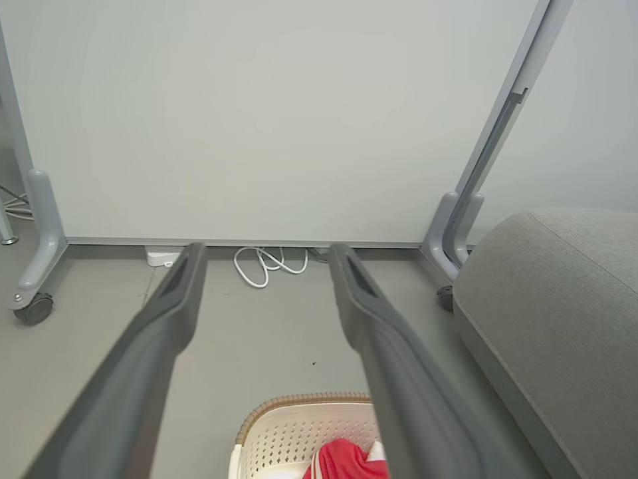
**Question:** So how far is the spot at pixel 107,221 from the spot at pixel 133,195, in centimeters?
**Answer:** 9.5 centimeters.

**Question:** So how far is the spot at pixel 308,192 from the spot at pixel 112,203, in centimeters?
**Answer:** 43.9 centimeters.

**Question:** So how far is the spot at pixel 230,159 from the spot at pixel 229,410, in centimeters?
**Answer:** 47.5 centimeters.

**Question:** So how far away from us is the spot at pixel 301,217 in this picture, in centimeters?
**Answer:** 80.0 centimeters.

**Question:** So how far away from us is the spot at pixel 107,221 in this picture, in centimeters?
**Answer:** 67.6 centimeters.

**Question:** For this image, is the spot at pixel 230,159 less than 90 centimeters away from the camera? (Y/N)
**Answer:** Y.

